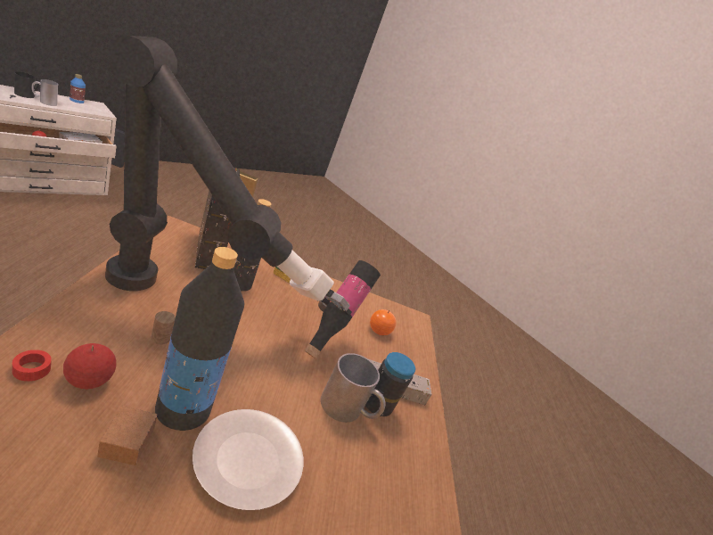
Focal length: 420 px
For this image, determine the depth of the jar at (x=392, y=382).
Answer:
80.3 cm
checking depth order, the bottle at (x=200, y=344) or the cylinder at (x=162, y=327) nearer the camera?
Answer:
the bottle
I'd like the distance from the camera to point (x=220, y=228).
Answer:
99.9 cm
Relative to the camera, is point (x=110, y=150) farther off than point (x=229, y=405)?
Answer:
yep
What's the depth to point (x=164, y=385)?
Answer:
63.5 cm
